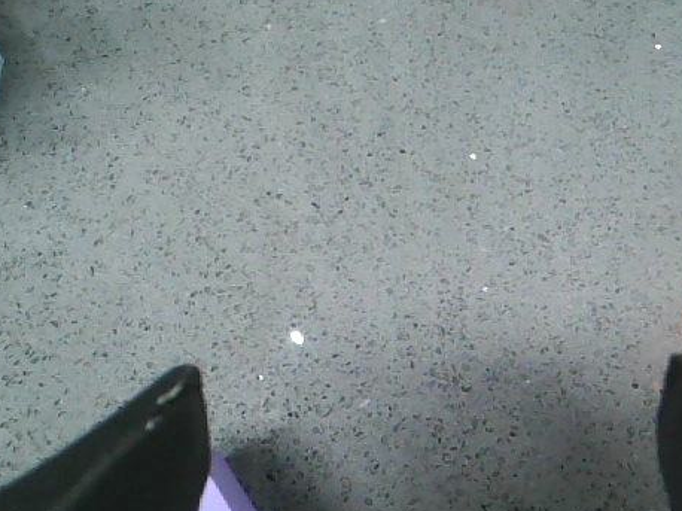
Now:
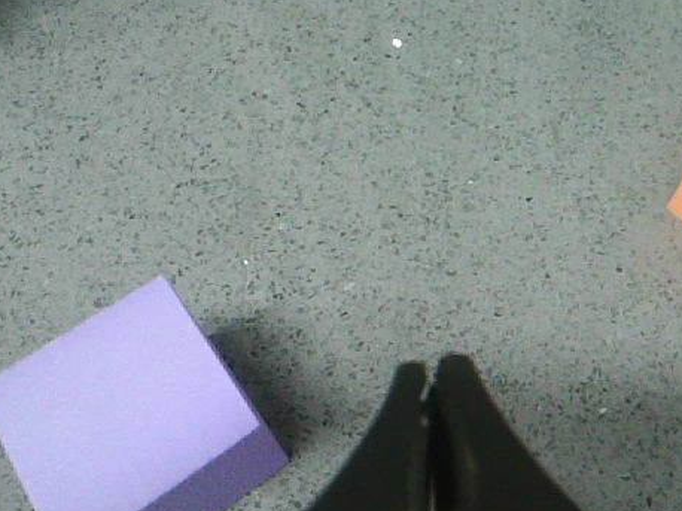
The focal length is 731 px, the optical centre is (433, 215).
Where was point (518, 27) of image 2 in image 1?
[533, 120]
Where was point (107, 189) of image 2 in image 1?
[122, 299]
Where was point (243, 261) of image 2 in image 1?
[258, 376]
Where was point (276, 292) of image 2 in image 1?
[291, 410]
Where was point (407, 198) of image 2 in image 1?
[422, 307]
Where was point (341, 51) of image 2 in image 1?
[356, 146]
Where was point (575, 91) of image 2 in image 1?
[590, 190]
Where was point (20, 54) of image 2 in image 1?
[32, 150]
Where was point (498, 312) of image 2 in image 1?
[513, 431]
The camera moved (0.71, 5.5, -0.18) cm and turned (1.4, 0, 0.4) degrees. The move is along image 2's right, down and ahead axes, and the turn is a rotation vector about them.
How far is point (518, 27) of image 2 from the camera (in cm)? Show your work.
Same point in image 1: (533, 120)
Lens distortion: small
Without the rotation = (533, 120) rotated by (-1.4, 0, -0.4) degrees = (532, 137)
Parallax in y = 137 - 27 = 110 px
Pixels from centre = 137 - 215 = -78 px
Depth = (focal length × move down - pixels from centre × move ahead) / parallax = (731 × 5.5 - (-78) × (-0.18)) / 110 = (4020.5 - 14.04) / 110 = 4006.46 / 110 = 36.4 cm
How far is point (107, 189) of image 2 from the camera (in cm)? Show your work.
Same point in image 1: (122, 299)
Lens distortion: small
Without the rotation = (122, 299) rotated by (-1.4, 0, -0.4) degrees = (122, 319)
Parallax in y = 319 - 189 = 130 px
Pixels from centre = 319 - 215 = 104 px
Depth = (focal length × move down - pixels from centre × move ahead) / parallax = (731 × 5.5 - 104 × (-0.18)) / 130 = (4020.5 - (-18.72)) / 130 = 4039.22 / 130 = 31.1 cm
